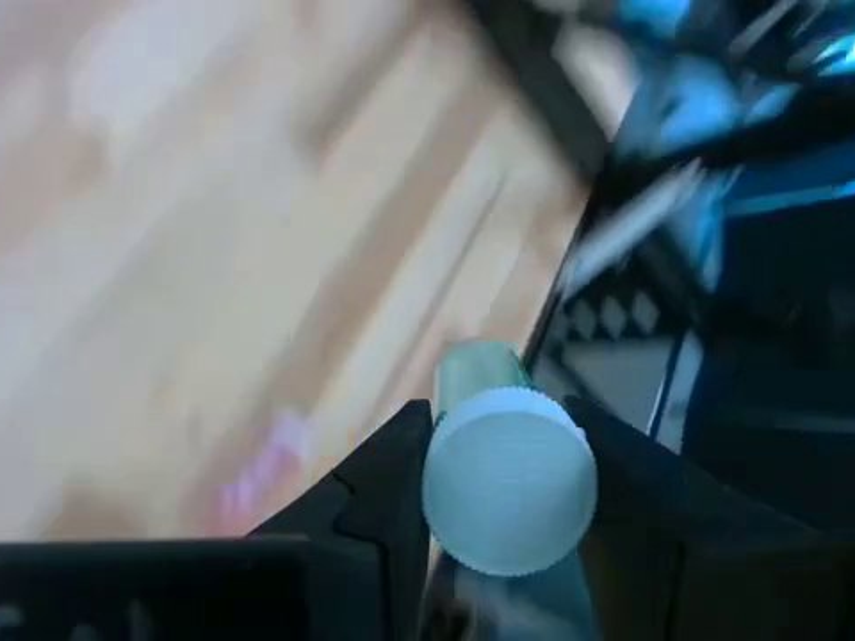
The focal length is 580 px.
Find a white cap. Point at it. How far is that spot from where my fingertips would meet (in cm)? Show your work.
Where the fingertips would meet: pixel (492, 427), depth ~ 11.0 cm
White cap: pixel (510, 462), depth ~ 7.6 cm
Forward = object depth - fingertip depth = 7.6 - 11.0 = -3.4 cm
Right of the fingertips ~ -0.1 cm
Down from the fingertips ~ -0.1 cm
Distance = sqrt(forward**2 + right**2 + down**2) = sqrt((-3.4)**2 + (-0.1)**2 + (-0.1)**2) = 3.4 cm
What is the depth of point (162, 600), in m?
0.037
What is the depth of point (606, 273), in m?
0.578
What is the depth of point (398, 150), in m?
0.428
